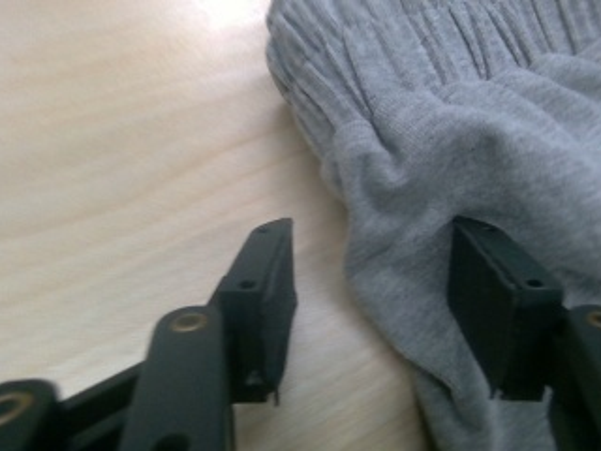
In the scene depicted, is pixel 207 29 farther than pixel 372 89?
Yes

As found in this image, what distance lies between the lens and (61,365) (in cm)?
10.0

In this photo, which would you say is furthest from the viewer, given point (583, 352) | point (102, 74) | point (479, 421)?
point (102, 74)

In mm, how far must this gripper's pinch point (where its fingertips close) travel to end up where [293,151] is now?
43

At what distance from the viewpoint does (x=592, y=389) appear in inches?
2.08

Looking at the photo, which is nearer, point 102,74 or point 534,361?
point 534,361

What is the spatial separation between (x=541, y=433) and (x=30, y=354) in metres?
0.116

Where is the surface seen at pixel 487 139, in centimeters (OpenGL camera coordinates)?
(4.1, 1.9, -8.5)

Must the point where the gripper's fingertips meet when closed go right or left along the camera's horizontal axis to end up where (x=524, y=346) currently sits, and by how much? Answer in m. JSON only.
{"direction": "right", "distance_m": 0.019}

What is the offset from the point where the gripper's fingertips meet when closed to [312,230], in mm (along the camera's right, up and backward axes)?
(-15, 6, -9)

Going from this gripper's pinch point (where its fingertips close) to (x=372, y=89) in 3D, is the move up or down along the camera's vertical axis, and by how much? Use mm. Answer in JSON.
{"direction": "up", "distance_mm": 41}

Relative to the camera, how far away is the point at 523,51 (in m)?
0.115

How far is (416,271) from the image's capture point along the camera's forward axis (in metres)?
0.094

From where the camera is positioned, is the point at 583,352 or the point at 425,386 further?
the point at 425,386

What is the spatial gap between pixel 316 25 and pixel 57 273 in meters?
0.092

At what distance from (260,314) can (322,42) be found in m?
0.074

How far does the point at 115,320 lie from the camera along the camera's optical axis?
10.5 cm

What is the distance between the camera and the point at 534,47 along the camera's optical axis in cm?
11.4

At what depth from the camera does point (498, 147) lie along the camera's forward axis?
8.4 cm

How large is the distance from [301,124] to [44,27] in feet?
0.328

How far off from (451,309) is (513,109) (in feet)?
0.162

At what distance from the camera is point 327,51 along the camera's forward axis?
104 mm

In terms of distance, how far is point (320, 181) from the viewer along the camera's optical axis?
129 millimetres

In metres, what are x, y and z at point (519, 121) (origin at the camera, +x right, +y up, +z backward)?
(0.050, 0.024, -0.089)

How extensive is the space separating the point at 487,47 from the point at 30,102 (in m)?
0.137

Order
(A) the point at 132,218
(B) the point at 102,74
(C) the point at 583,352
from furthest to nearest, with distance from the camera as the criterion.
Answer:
(B) the point at 102,74, (A) the point at 132,218, (C) the point at 583,352

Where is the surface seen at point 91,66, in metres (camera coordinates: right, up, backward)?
(-0.068, 0.052, -0.140)
